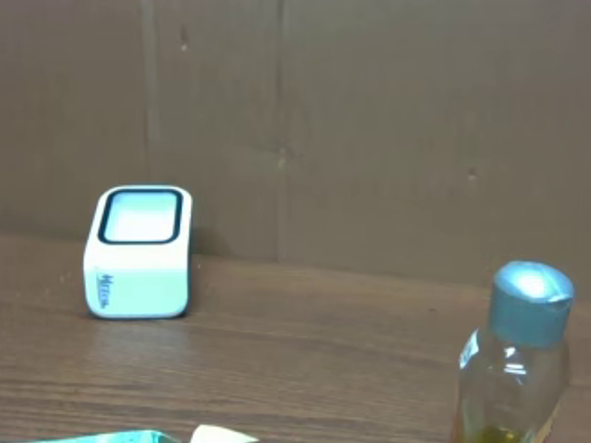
the white barcode scanner @ (135,265) real width (cm) = 8.9
